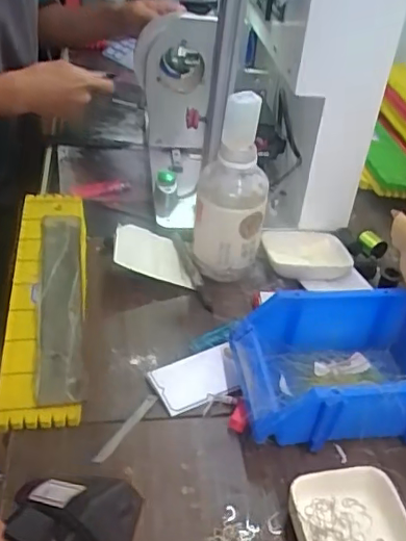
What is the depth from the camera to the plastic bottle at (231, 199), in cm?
62.9
